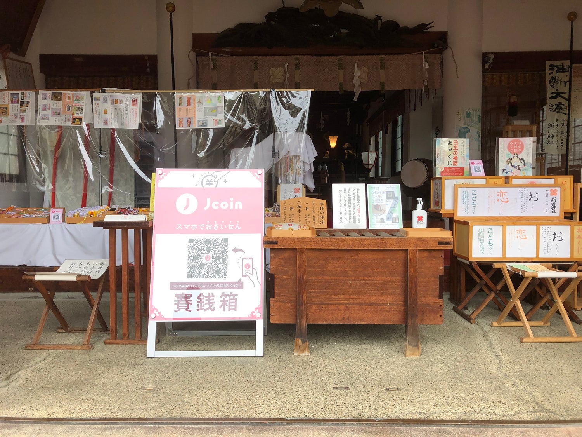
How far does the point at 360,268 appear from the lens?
10.6 feet

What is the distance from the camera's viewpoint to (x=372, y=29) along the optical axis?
6.71 meters

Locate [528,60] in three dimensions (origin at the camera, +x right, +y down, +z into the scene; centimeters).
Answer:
(360, -240, 703)

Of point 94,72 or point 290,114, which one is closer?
point 290,114

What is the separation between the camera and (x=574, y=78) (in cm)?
704

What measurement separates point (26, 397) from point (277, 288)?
5.26 feet

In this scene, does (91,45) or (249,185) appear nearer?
(249,185)

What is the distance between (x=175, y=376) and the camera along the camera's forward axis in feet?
9.29

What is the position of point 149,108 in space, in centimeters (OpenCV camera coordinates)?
(-167, -131, 550)

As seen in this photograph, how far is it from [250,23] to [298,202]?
3.98 meters

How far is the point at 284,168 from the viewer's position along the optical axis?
5434 mm

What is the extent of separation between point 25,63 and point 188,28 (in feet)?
7.88

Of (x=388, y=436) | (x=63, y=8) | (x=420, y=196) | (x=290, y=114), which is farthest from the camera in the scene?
(x=420, y=196)

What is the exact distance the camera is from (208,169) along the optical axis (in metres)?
3.23

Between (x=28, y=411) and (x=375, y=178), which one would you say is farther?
(x=375, y=178)

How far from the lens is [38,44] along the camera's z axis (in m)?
7.04

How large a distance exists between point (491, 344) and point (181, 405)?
2.29 metres

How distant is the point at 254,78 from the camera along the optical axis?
6891 mm

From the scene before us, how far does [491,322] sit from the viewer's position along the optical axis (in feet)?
13.1

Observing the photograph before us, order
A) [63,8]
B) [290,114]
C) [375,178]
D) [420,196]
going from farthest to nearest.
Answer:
[375,178]
[420,196]
[63,8]
[290,114]

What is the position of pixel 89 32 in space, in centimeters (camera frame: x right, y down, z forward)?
(-306, -282, 705)

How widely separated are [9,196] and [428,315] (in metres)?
5.19

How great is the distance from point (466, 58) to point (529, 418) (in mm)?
5746
